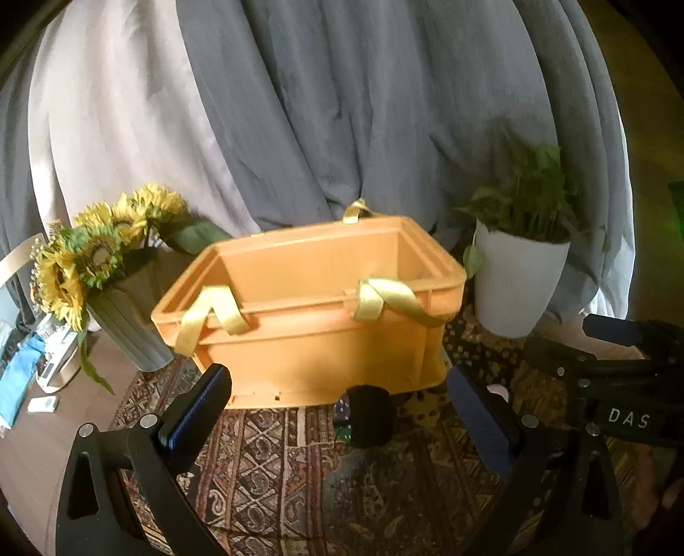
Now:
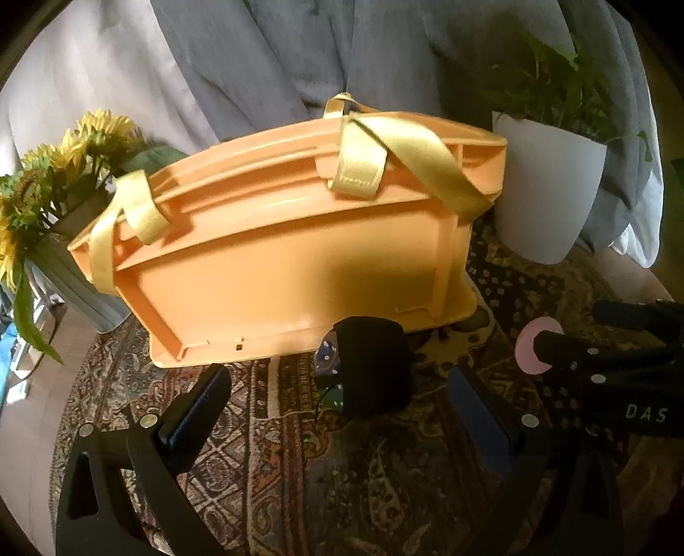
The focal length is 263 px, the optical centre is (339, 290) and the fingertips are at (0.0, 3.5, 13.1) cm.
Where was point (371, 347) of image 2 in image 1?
[369, 405]
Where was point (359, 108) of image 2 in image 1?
[371, 215]
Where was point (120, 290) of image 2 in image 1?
[196, 355]
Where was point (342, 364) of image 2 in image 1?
[351, 413]
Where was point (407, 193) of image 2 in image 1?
[396, 316]
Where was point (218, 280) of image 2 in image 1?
[270, 357]
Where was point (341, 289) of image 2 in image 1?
[352, 367]
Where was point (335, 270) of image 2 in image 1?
[350, 356]
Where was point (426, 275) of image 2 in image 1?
[408, 359]
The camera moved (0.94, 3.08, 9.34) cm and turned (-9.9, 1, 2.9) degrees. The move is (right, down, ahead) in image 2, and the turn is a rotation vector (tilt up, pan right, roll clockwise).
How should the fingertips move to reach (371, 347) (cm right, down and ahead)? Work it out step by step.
In image 1: (369, 405)
Lens distortion: small
Corrected for the turn = (369, 405) rotated by (9.9, -1, -2.9) degrees = (367, 353)
Shift in y = 353 − 347 = 6 px, too small to triangulate
Depth by eye ≈ 12.9 cm
Right of the camera = (x − centre x) × depth / focal length = (371 − 339) × 12.9 / 263 = 1.6 cm
Down from the camera = (y − centre y) × depth / focal length = (347 − 290) × 12.9 / 263 = 2.8 cm
Offset = (right, down, depth) − fingertips = (1.6, 2.8, 12.9) − (0.0, 3.5, 13.1) = (1.6, -0.7, -0.2) cm
Would closing now pinch that exact spot? yes
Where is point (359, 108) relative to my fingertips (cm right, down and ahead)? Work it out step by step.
In image 1: (371, 215)
Lens distortion: too large to triangulate
Depth by eye ≈ 24.0 cm
Right of the camera ≈ 2.3 cm
Down from the camera ≈ -20.1 cm
Offset = (right, down, depth) − fingertips = (2.3, -20.1, 24.0) − (0.0, 3.5, 13.1) = (2.3, -23.6, 10.9) cm
Would closing now pinch that exact spot? no
